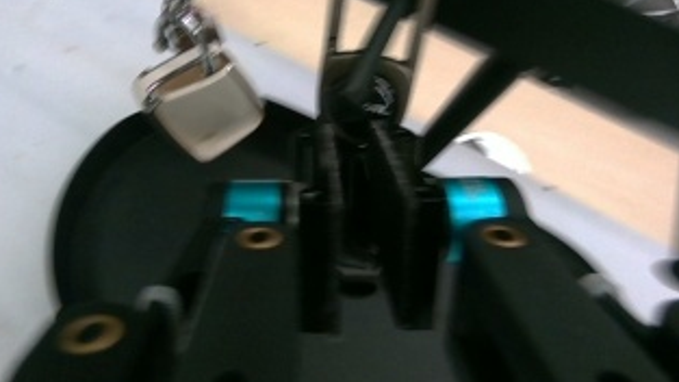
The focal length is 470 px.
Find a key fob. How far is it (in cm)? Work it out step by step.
Location: (205, 105)
Opposite edges: (163, 126), (240, 71)
Size in pixels = √((240 − 163)² + (126 − 71)²) = 95 px
Real size ≈ 3.2 cm
Depth = focal length × real size / size in pixels = 470 × 3.2 / 95 = 15.8 cm
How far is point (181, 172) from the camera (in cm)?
26.5
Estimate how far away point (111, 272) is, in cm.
24.2
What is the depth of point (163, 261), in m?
0.25
